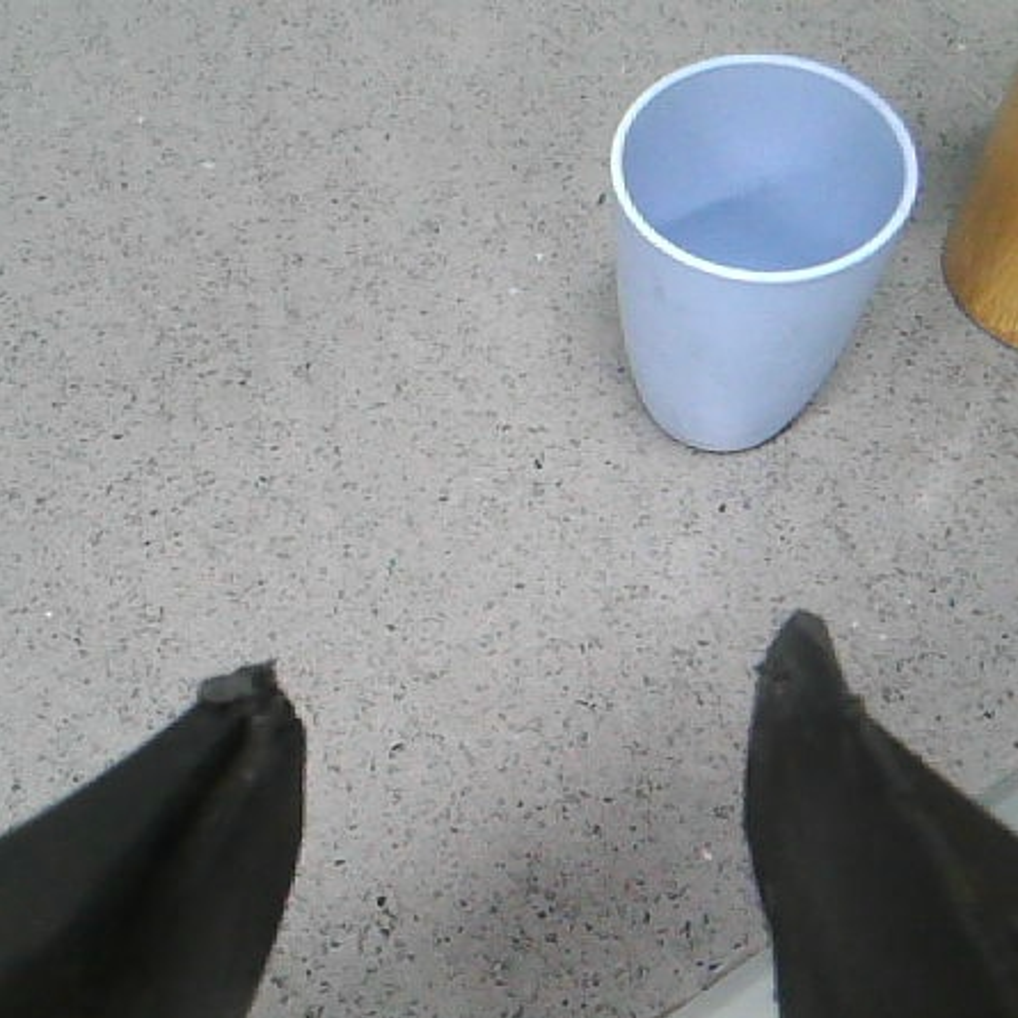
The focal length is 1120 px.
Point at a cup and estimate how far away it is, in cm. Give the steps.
Position in the image: (760, 170)
Edge pixels: (764, 56), (764, 440)
Size in pixels = 440 - 56 = 384 px
True size ≈ 11.3 cm
Depth = focal length × true size / size in pixels = 1120 × 11.3 / 384 = 33.0 cm
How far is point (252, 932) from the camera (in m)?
0.10
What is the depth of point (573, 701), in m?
0.33
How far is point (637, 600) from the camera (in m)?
0.35
